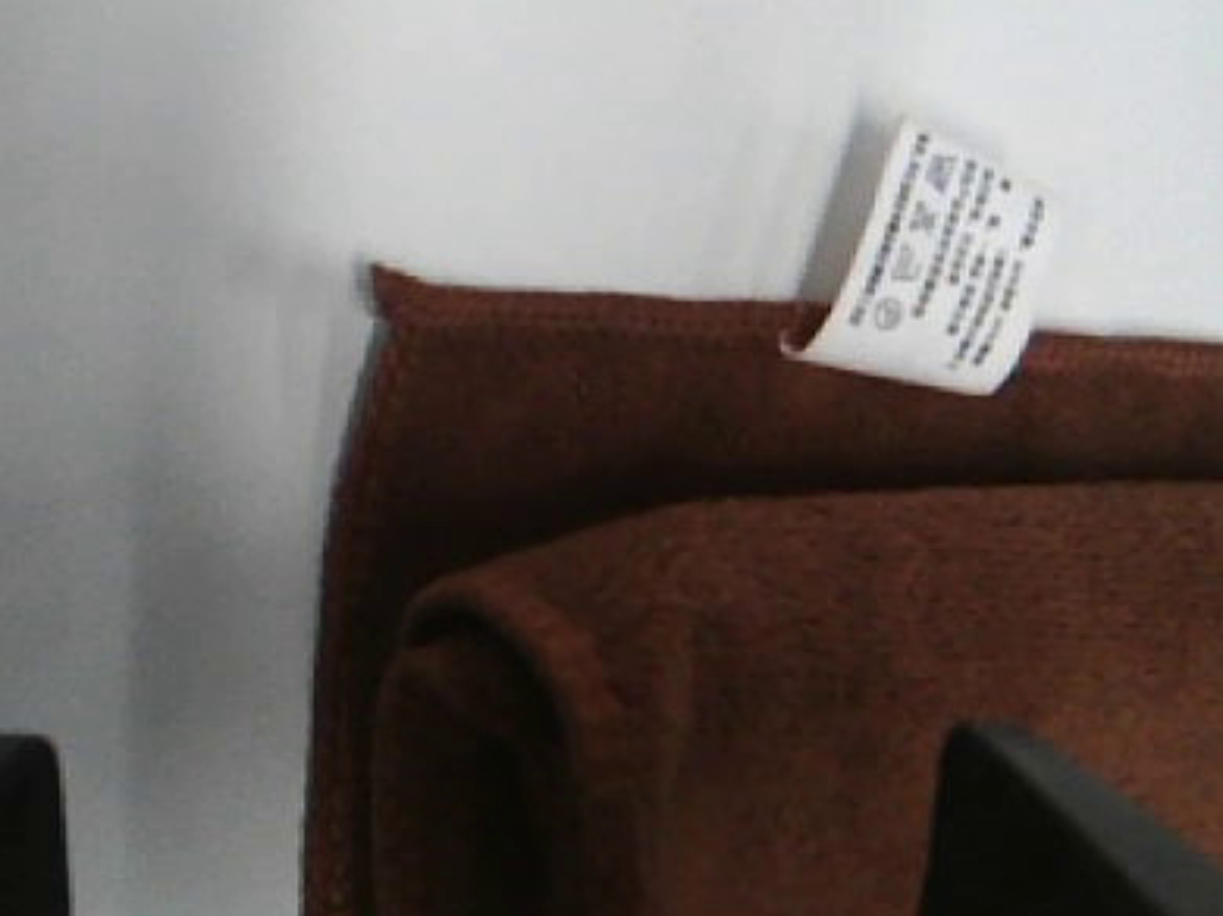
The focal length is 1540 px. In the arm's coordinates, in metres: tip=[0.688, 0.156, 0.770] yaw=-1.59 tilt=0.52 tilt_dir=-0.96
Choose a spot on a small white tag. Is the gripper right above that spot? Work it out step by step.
Small white tag: pixel (929, 255)
Spot straight below the gripper: (394, 770)
Gap right in the picture ~ 0.075 m
Gap up in the picture ~ 0.049 m
Picture right, in the arm's axes = (cos(yaw), sin(yaw)) = (cos(-1.59), sin(-1.59)) = (-0.019, -1.000)
Picture up, in the arm's axes = (-sin(yaw), cos(yaw)) = (1.000, -0.019)
Move = gap right * picture right + gap up * picture up = 0.075 * (-0.019, -1.000) + 0.049 * (1.000, -0.019) = (0.048, -0.076) m
Goal = tip + move = (0.688, 0.156) + (0.048, -0.076) = (0.736, 0.080) m
Length of the move = sqrt(0.048**2 + (-0.076)**2) = 0.090 m
Lined up (within 0.02 m)? 0.090 >= 0.02, so no
